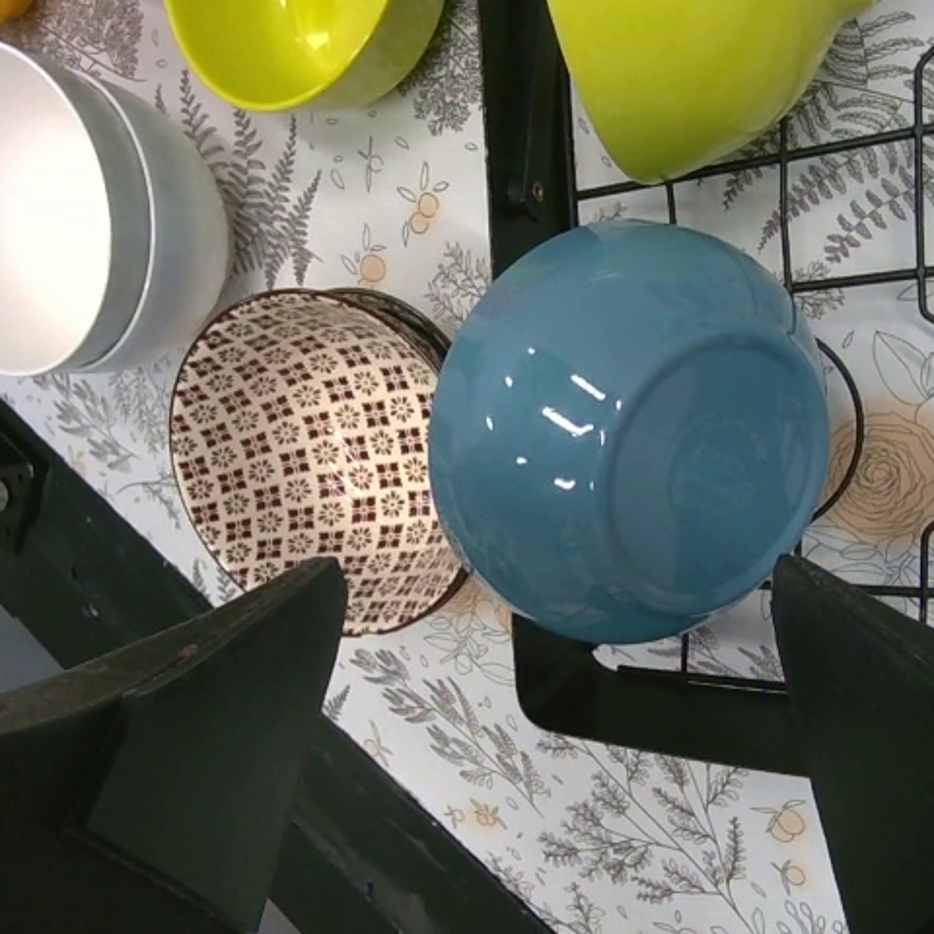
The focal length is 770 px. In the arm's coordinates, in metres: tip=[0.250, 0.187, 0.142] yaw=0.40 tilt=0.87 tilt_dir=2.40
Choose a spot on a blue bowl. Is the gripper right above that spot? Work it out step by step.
Blue bowl: at (629, 436)
Going straight down, the gripper lands at: (602, 552)
Error right in the picture ≈ 0.006 m
Error up in the picture ≈ 0.026 m
Picture right, in the arm's axes = (cos(yaw), sin(yaw)) = (cos(0.40), sin(0.40)) = (0.921, 0.389)
Picture up, in the arm's axes = (-sin(yaw), cos(yaw)) = (-0.389, 0.921)
Move = error right × picture right + error up × picture up = 0.006 × (0.921, 0.389) + 0.026 × (-0.389, 0.921) = (-0.005, 0.026) m
Target = tip + move = (0.250, 0.187) + (-0.005, 0.026) = (0.245, 0.213) m
Distance to move = √((-0.005)² + 0.026²) = 0.026 m
Lined up (within 0.02 m)? 0.026 ≥ 0.02, so no
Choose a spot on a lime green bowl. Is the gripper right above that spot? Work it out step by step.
Lime green bowl: at (265, 53)
Going straight down, the gripper lands at: (602, 552)
Error right in the picture ≈ -0.176 m
Error up in the picture ≈ 0.168 m
Picture right, in the arm's axes = (cos(yaw), sin(yaw)) = (cos(0.40), sin(0.40)) = (0.921, 0.389)
Picture up, in the arm's axes = (-sin(yaw), cos(yaw)) = (-0.389, 0.921)
Move = error right × picture right + error up × picture up = -0.176 × (0.921, 0.389) + 0.168 × (-0.389, 0.921) = (-0.227, 0.086) m
Target = tip + move = (0.250, 0.187) + (-0.227, 0.086) = (0.023, 0.273) m
Distance to move = √((-0.227)² + 0.086²) = 0.243 m
Lined up (within 0.02 m)? 0.243 ≥ 0.02, so no
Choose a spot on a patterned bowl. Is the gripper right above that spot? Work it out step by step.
Patterned bowl: at (300, 413)
Going straight down, the gripper lands at: (602, 552)
Error right in the picture ≈ -0.153 m
Error up in the picture ≈ 0.028 m
Picture right, in the arm's axes = (cos(yaw), sin(yaw)) = (cos(0.40), sin(0.40)) = (0.921, 0.389)
Picture up, in the arm's axes = (-sin(yaw), cos(yaw)) = (-0.389, 0.921)
Move = error right × picture right + error up × picture up = -0.153 × (0.921, 0.389) + 0.028 × (-0.389, 0.921) = (-0.152, -0.034) m
Target = tip + move = (0.250, 0.187) + (-0.152, -0.034) = (0.098, 0.153) m
Distance to move = √((-0.152)² + (-0.034)²) = 0.156 m
Lined up (within 0.02 m)? 0.156 ≥ 0.02, so no
